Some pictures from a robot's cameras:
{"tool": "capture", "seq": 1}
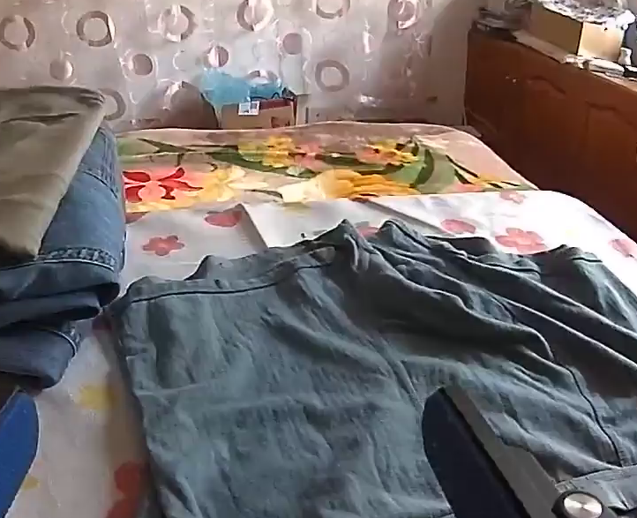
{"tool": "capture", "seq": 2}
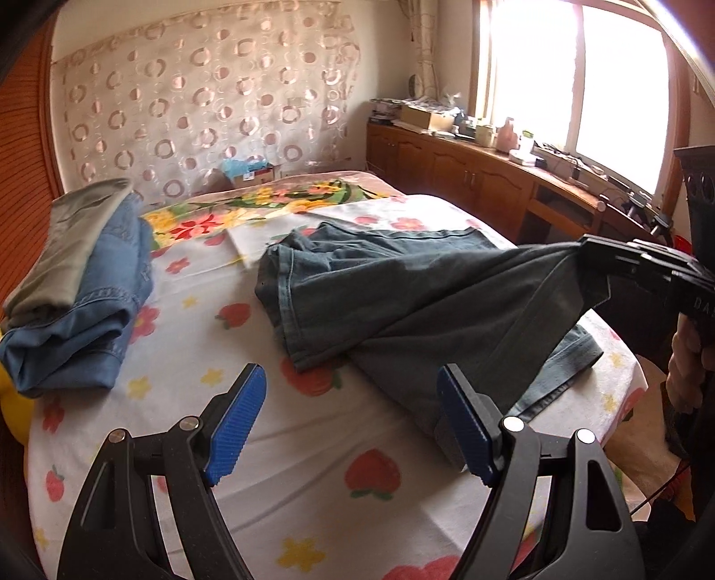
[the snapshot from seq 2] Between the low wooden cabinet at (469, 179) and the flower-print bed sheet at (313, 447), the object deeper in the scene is the low wooden cabinet.
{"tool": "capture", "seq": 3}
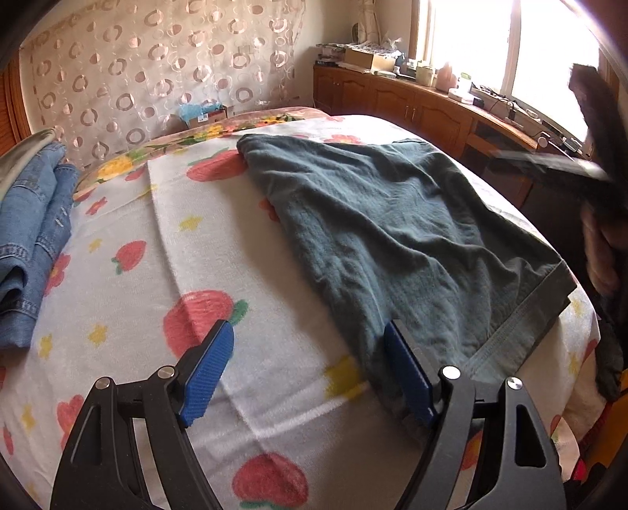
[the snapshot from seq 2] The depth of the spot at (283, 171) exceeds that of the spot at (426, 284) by 1.817 m.
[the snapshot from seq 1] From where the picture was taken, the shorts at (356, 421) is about 0.306 m away.
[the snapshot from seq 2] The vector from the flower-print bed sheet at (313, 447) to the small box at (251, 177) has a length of 1.987 m.
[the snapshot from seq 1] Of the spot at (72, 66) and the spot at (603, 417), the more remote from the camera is the spot at (72, 66).
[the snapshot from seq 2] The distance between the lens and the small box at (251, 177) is 1.752 m.
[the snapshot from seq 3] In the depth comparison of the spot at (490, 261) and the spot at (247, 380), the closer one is the spot at (247, 380).
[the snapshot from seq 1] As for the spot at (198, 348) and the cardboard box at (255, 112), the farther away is the cardboard box at (255, 112).
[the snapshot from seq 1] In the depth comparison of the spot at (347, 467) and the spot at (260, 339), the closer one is the spot at (347, 467).
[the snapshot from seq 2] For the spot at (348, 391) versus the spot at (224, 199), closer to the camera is the spot at (348, 391).
